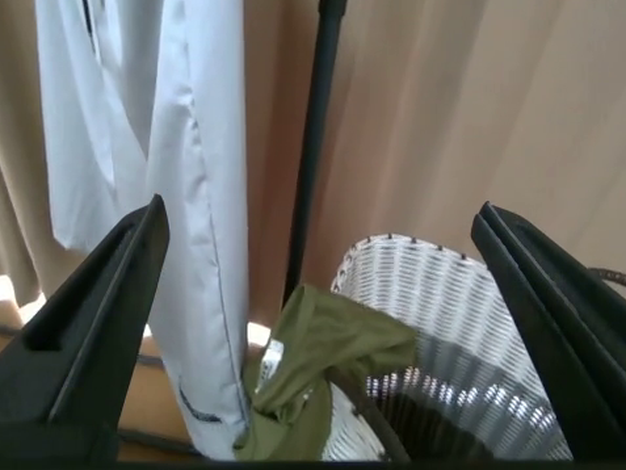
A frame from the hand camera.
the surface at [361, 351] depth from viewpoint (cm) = 35.3
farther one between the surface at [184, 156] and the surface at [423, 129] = surface at [423, 129]
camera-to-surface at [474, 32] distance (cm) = 57.2
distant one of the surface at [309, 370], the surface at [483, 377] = surface at [483, 377]
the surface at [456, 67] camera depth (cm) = 60.2
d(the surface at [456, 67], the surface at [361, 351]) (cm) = 44.4
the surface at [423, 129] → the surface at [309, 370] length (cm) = 44.9
